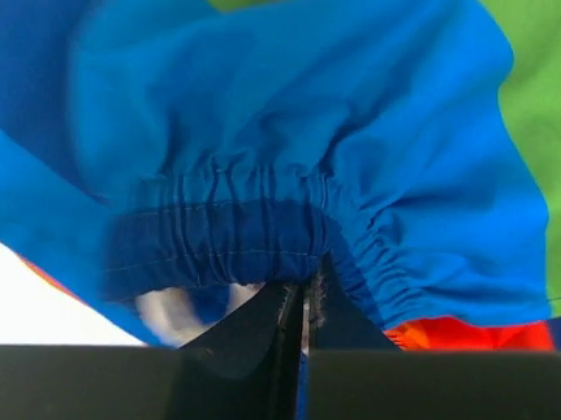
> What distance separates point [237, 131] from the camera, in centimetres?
15.0 centimetres
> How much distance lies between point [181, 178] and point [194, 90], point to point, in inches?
1.0 inches
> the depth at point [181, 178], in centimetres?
15.1 centimetres
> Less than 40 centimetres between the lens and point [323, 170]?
Yes
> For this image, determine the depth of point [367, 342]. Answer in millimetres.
81 millimetres
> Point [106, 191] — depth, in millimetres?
158 millimetres
